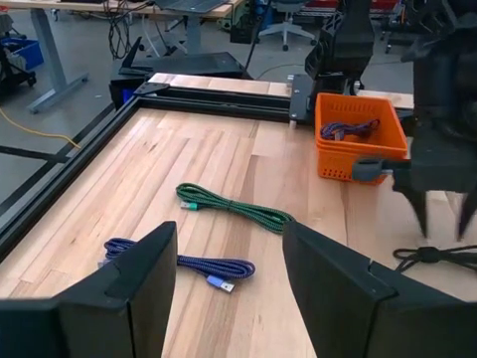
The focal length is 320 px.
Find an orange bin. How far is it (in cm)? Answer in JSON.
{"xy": [352, 109], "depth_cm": 53.1}
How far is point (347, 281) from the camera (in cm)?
6.7
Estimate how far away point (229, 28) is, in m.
2.036
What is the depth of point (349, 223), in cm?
40.9
